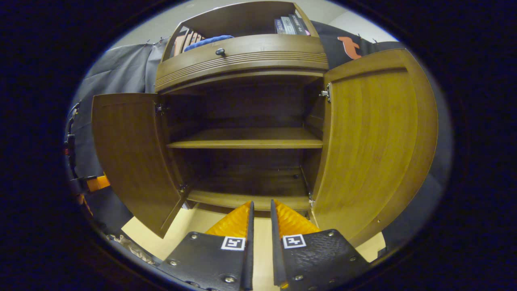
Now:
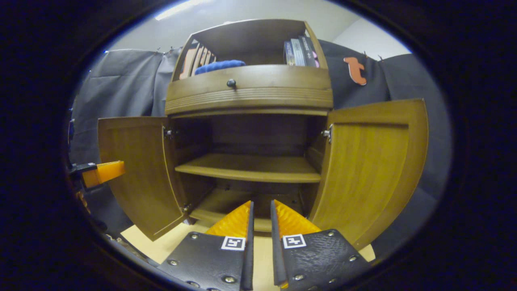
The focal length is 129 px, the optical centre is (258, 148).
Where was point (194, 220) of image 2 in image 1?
[193, 203]
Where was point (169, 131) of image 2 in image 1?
[159, 107]
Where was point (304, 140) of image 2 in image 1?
[302, 111]
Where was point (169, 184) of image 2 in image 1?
[163, 163]
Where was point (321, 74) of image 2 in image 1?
[313, 41]
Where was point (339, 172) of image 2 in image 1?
[343, 132]
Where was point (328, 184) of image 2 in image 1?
[332, 148]
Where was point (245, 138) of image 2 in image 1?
[240, 111]
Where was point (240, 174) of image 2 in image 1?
[236, 143]
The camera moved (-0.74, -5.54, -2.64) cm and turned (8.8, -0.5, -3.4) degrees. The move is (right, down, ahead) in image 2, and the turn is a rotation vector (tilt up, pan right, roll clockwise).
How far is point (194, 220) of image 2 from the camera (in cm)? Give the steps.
In image 1: (193, 203)
Lens distortion: too large to triangulate
Depth by eye ≈ 50.7 cm
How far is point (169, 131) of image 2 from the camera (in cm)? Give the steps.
In image 1: (159, 107)
Lens distortion: too large to triangulate
Depth by eye ≈ 37.7 cm
